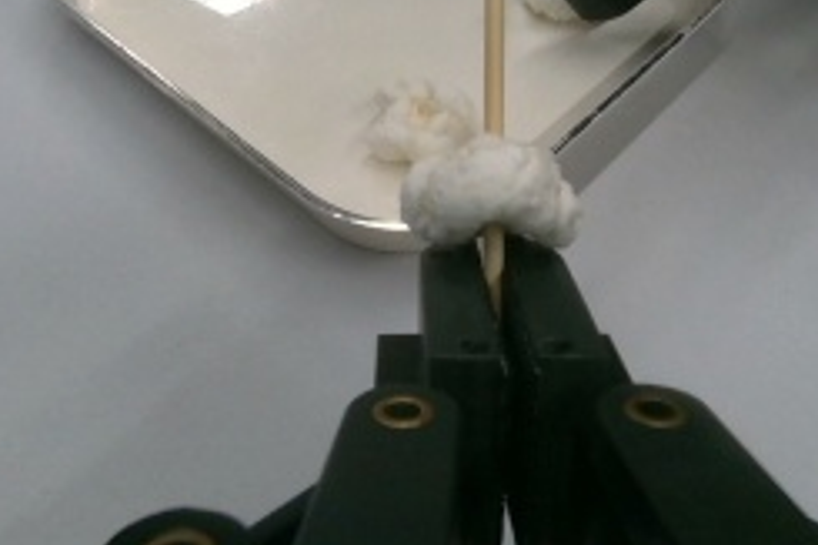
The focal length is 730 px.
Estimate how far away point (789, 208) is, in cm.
17.7
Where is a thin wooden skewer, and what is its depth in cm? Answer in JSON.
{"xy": [492, 245], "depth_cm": 8.3}
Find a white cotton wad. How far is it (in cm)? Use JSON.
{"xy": [425, 125], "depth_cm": 16.7}
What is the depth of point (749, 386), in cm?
14.9
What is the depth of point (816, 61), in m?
0.210
